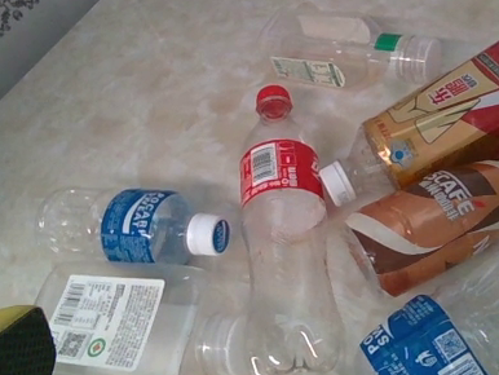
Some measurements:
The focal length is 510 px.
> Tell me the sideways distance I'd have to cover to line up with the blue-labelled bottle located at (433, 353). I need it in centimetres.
Best guess: 6.8 centimetres to the right.
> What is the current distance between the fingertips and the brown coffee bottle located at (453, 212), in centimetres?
23.1 centimetres from the fingertips.
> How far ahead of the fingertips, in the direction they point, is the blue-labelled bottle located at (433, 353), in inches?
About 4.4 inches.
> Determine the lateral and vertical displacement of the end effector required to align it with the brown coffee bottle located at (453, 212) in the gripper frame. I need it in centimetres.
It's 9.3 centimetres to the right and 10.0 centimetres down in the gripper's frame.
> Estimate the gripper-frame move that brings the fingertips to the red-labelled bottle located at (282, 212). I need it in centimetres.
The TCP reaches the red-labelled bottle located at (282, 212) after a tool-frame translation of 1.0 centimetres to the left, 12.4 centimetres down and 22.2 centimetres forward.
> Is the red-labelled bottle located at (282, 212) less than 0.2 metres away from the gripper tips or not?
No.
